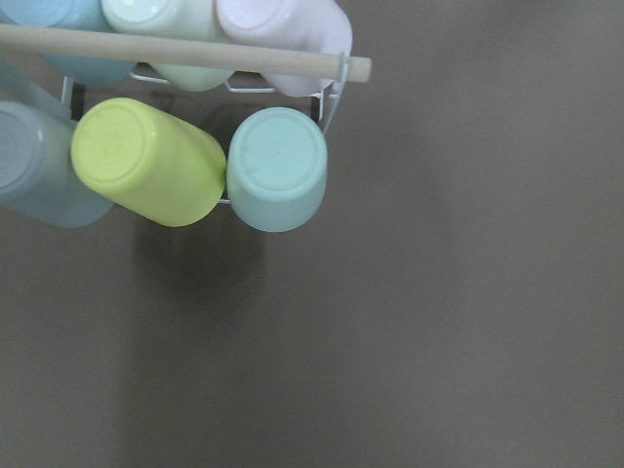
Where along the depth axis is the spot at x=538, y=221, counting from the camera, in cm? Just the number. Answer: 45
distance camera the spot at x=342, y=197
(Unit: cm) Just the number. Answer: 43
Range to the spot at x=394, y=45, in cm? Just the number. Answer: 45
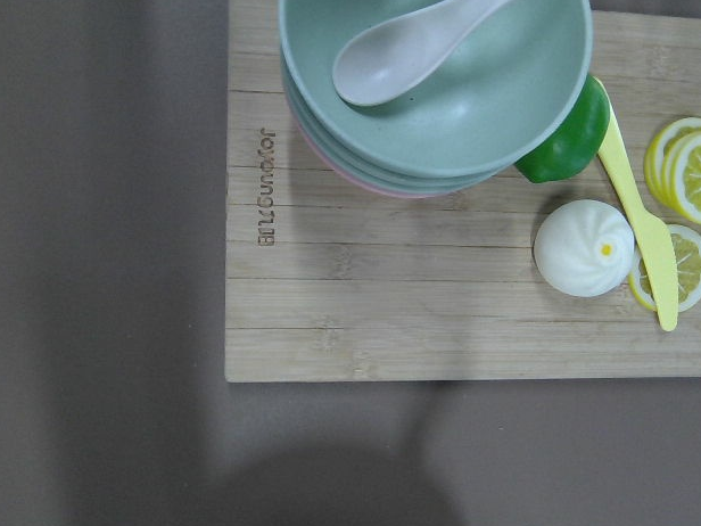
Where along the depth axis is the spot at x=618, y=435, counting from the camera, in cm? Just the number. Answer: 36
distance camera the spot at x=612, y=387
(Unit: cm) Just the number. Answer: 36
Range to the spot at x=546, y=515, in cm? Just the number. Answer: 36
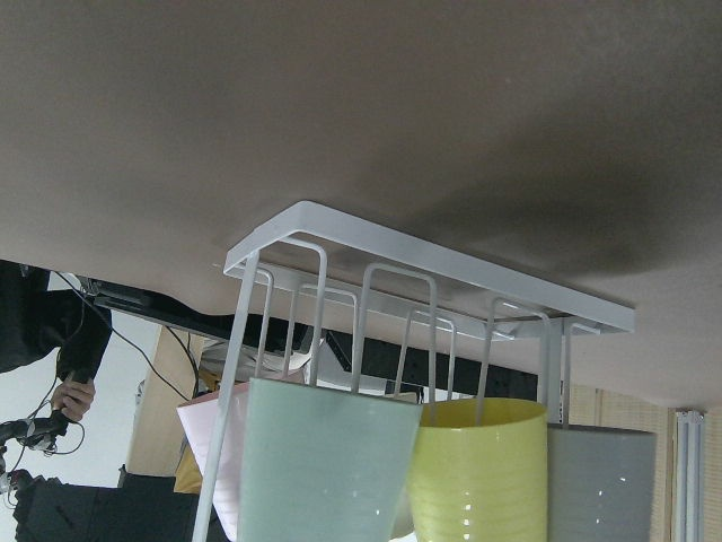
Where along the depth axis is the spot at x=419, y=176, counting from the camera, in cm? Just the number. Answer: 19
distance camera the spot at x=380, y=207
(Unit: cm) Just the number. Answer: 23
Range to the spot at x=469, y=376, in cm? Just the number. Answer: 72
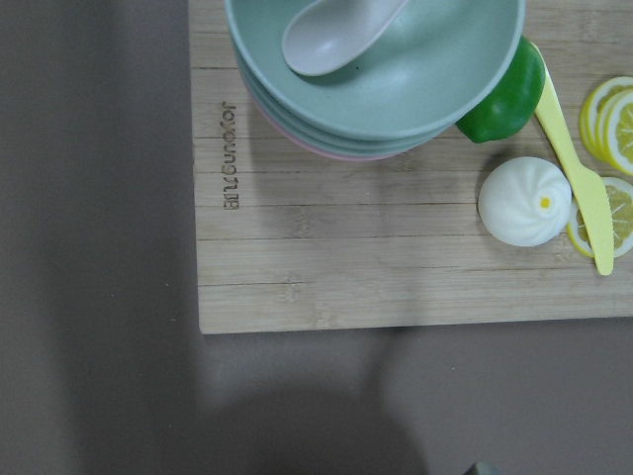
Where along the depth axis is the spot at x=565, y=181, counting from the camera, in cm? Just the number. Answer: 29
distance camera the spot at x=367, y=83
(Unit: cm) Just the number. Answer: 25
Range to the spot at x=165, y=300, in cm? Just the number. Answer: 32
